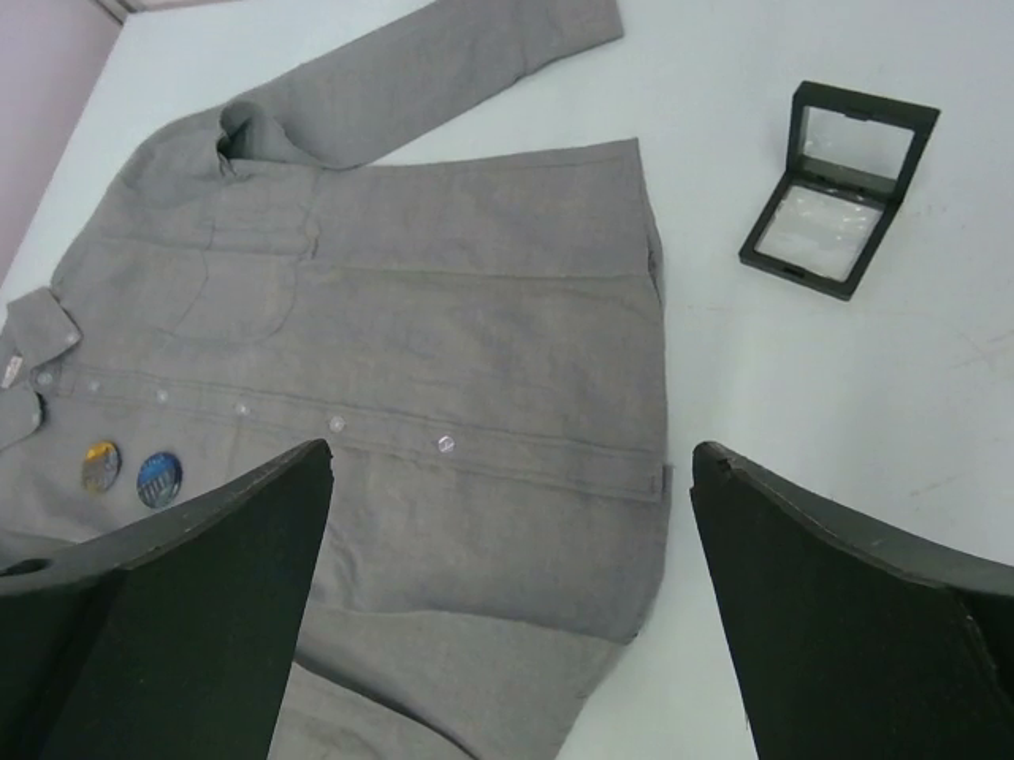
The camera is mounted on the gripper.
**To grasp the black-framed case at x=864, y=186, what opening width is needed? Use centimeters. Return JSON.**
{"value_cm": 6.7}

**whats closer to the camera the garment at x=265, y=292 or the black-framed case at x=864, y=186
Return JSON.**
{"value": "black-framed case"}

